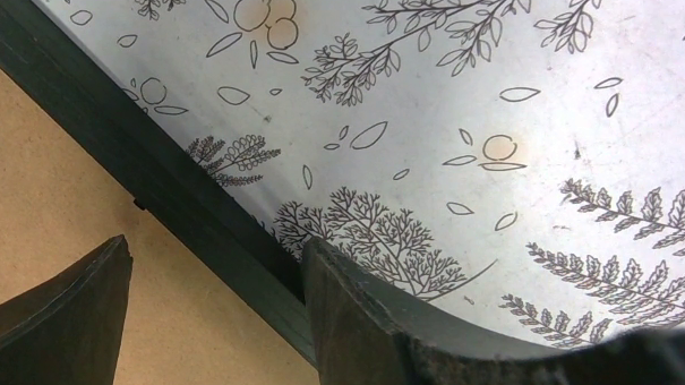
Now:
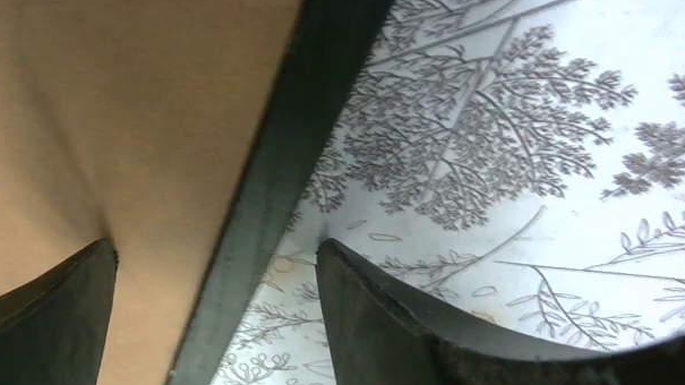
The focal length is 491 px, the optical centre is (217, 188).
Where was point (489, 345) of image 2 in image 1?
on the gripper
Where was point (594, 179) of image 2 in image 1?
out of view
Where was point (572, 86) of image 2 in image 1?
hidden
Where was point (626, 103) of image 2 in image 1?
hidden
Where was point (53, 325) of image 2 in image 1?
on the gripper
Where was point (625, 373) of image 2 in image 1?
on the gripper
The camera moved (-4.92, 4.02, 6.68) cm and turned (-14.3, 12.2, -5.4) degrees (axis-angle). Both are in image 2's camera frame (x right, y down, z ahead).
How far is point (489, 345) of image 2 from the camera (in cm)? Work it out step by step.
In image 1: it moves with the camera, so can't triangulate
Depth by eye ≈ 6.8 cm
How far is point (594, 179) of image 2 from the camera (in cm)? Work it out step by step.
In image 1: out of view, so can't triangulate
Depth by eye ≈ 12.3 cm
